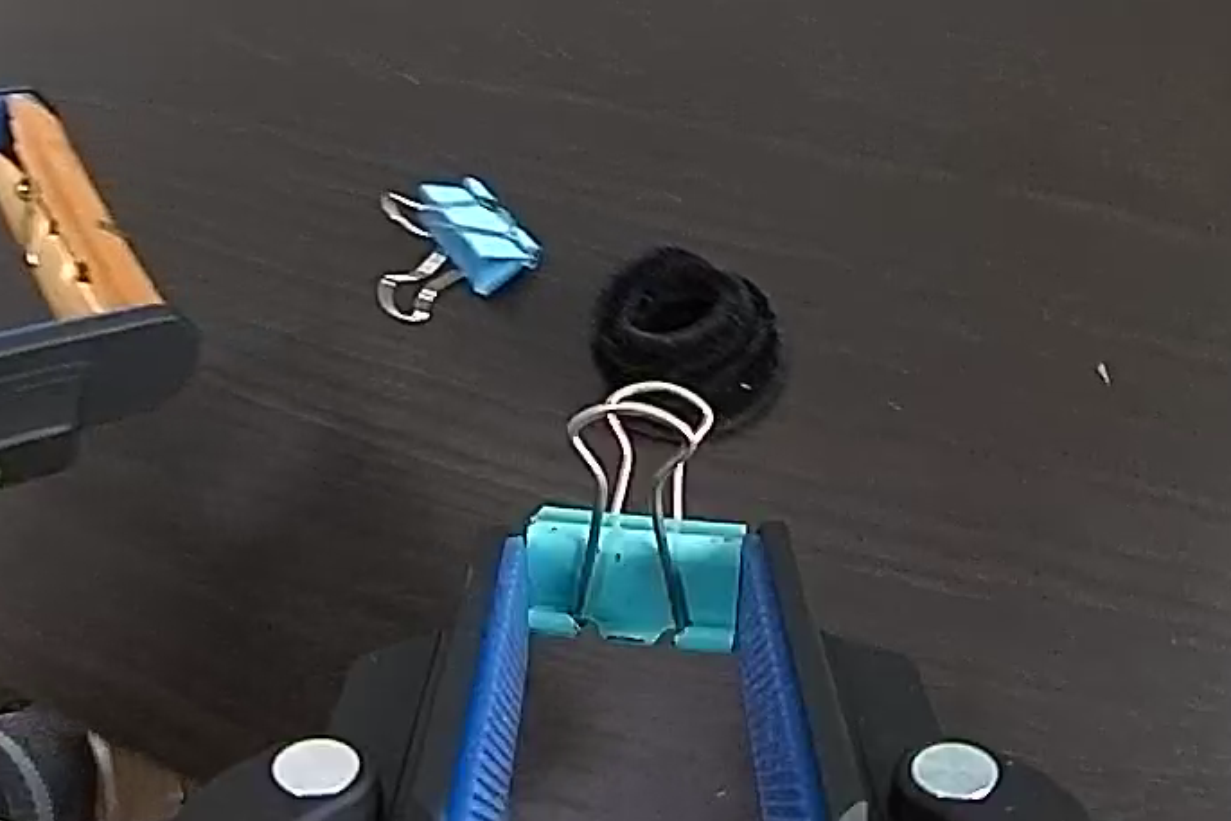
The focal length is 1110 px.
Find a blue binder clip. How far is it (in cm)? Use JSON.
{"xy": [478, 239], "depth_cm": 23.6}
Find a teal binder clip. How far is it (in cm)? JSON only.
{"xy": [608, 572], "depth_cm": 12.4}
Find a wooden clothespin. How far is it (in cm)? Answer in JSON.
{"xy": [60, 223], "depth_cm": 16.0}
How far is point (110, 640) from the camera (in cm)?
21.1
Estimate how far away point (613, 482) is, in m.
0.212
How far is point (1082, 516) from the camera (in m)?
0.194
